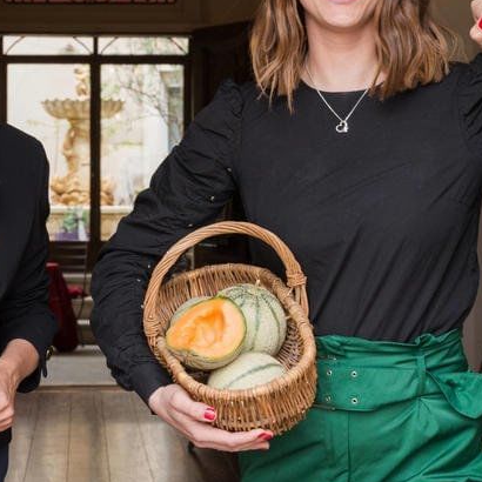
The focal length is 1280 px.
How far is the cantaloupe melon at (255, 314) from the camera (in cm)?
179.8
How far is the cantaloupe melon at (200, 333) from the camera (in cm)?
176.4
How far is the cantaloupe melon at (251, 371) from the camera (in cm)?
171.9
